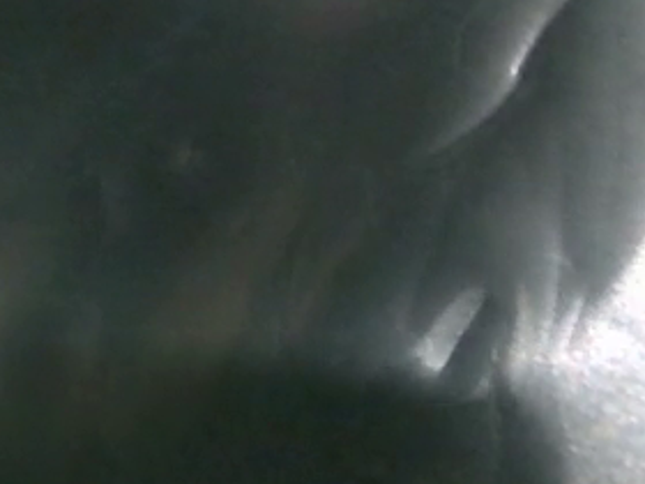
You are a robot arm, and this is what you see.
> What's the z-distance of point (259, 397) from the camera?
Looks like 5.9 cm.
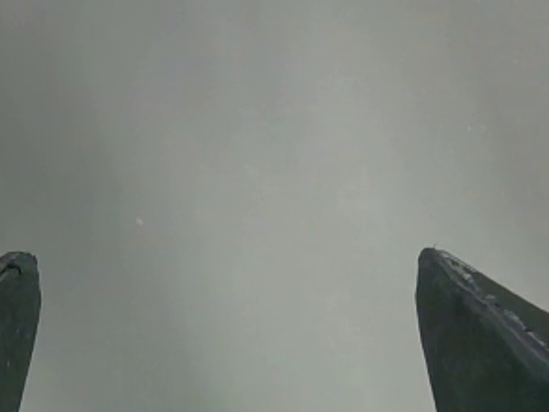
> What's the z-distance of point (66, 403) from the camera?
Looks like 30.2 cm.
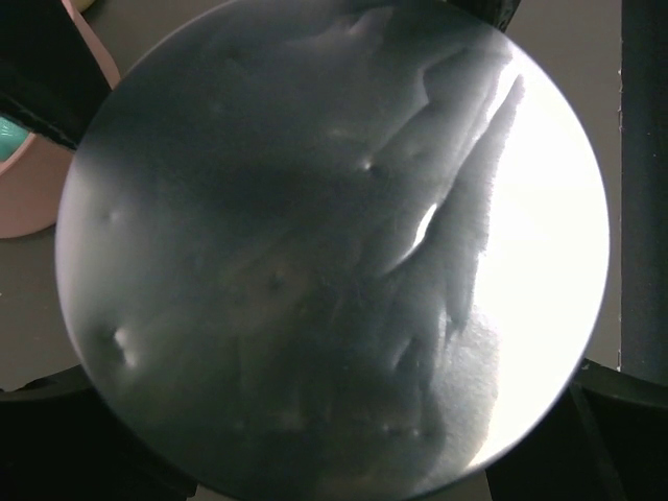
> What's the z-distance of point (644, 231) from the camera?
Looks like 17.5 cm.
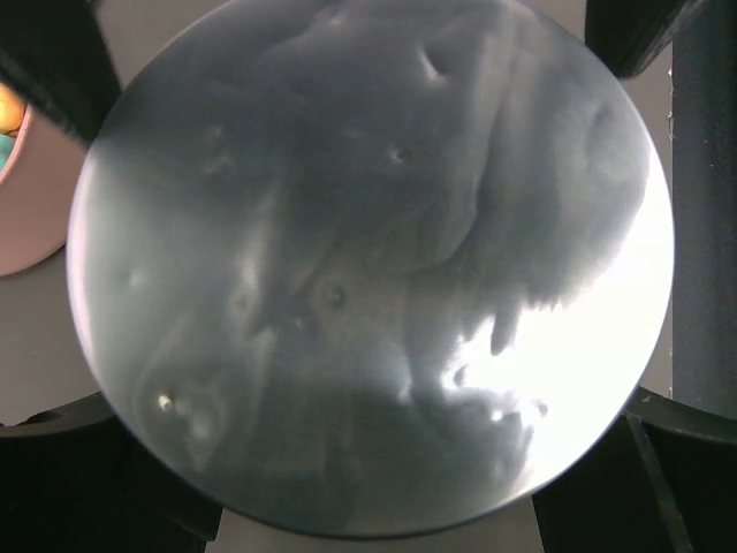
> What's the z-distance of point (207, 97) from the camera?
Looks like 6.8 cm.
